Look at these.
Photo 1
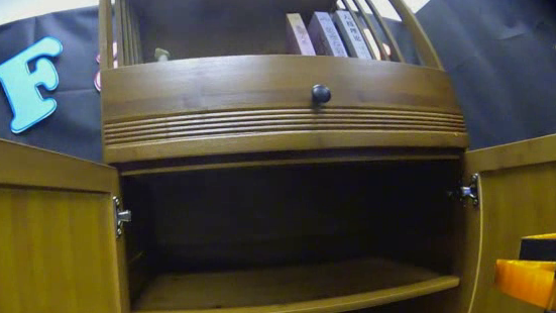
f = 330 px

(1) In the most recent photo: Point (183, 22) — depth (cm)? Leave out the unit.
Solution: 81.5
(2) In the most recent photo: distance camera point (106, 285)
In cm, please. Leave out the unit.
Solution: 26.6
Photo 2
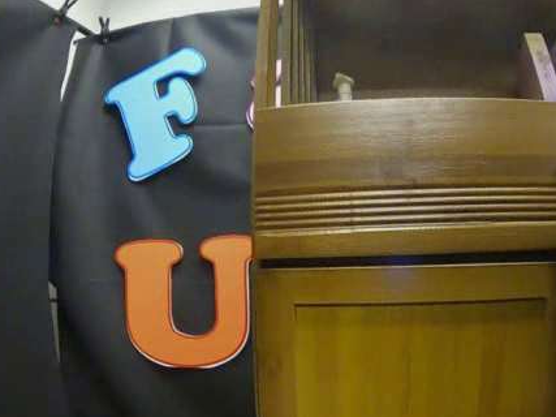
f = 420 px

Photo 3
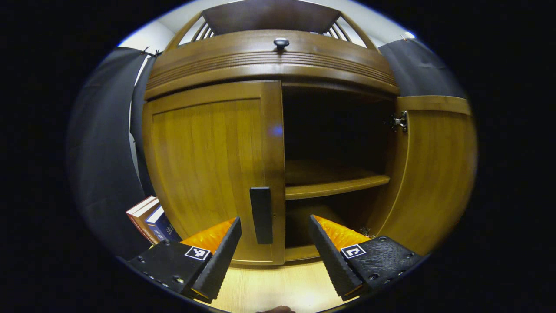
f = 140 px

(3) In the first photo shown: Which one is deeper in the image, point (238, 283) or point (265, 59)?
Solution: point (238, 283)
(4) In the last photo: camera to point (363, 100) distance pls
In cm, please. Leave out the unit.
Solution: 24.9
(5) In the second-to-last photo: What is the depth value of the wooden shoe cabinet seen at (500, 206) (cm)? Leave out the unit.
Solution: 28.4
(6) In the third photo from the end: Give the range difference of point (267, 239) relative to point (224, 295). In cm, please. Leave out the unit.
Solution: 26.5
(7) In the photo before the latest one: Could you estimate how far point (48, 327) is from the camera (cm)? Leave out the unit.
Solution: 73.7
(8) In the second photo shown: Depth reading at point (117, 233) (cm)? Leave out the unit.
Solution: 84.4
